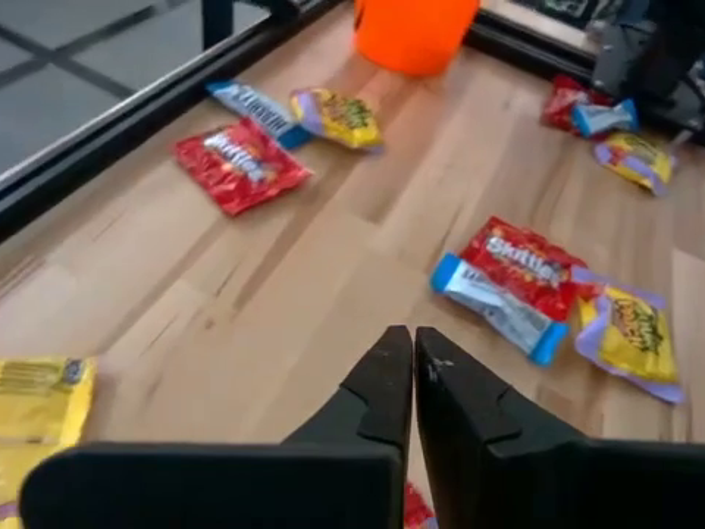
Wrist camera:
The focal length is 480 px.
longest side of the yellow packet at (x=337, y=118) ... 2.9 in
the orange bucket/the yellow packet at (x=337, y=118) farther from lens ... the orange bucket
